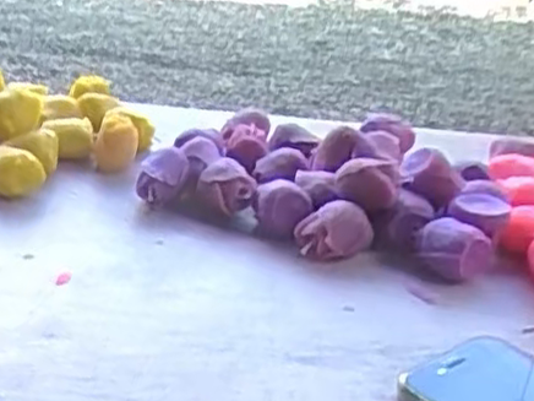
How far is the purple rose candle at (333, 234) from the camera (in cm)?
54.7
